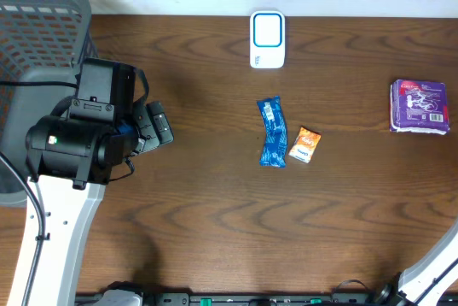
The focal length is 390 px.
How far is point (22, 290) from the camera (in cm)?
37.5
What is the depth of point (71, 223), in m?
0.387
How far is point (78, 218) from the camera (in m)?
0.393
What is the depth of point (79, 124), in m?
0.405
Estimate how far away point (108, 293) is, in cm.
66.0
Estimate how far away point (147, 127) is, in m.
0.576
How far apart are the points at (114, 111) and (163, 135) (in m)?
0.152
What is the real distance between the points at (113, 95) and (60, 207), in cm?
14.4
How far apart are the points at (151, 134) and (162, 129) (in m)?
0.025
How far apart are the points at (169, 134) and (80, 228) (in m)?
0.229
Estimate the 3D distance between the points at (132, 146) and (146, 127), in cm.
5.0
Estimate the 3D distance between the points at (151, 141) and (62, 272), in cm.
24.0
